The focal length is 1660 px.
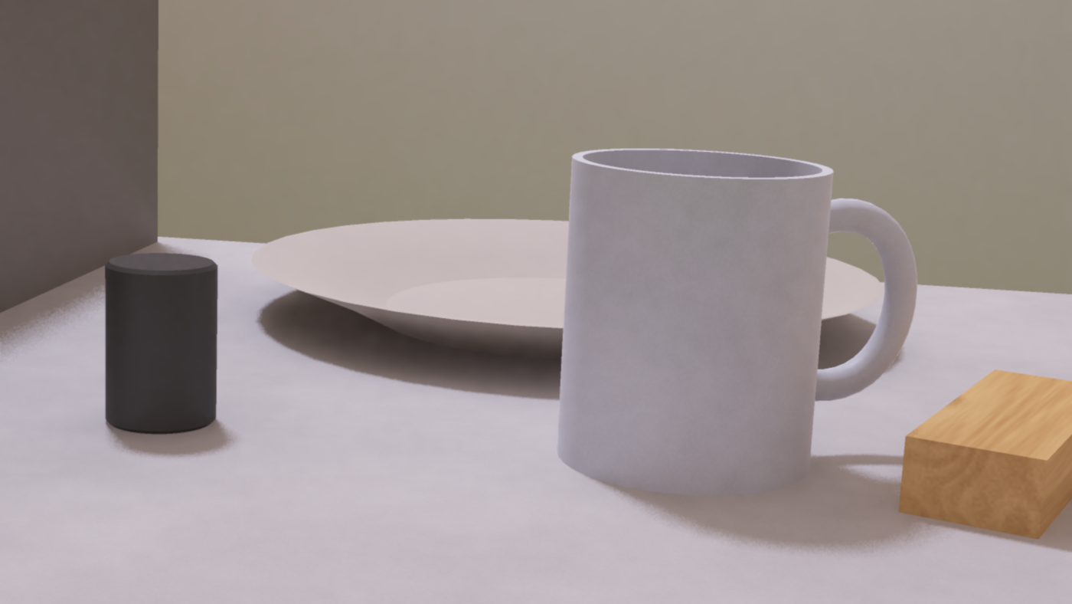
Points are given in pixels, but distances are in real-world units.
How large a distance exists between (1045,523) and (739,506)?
8.2cm

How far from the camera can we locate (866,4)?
309.2 centimetres

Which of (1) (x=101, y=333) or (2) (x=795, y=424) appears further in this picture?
(1) (x=101, y=333)

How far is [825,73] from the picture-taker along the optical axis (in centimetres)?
313.6

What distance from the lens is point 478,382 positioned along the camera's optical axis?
0.584 meters

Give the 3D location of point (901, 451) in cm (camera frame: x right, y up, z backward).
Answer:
(11.5, -4.7, -52.2)

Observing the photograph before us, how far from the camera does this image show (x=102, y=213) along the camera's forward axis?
0.768 meters

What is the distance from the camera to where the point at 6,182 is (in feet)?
2.162

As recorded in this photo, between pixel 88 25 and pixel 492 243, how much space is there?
21.1 centimetres

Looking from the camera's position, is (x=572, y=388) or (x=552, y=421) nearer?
(x=572, y=388)

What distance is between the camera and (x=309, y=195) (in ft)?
11.491

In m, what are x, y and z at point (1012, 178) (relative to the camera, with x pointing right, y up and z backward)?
(0.881, 0.228, -3.065)

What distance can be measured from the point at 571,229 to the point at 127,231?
0.382m

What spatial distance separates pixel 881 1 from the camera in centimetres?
308.3

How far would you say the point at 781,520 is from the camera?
0.447 metres

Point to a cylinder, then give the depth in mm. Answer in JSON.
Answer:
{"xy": [161, 343], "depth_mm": 495}

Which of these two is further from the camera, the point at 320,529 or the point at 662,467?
the point at 662,467
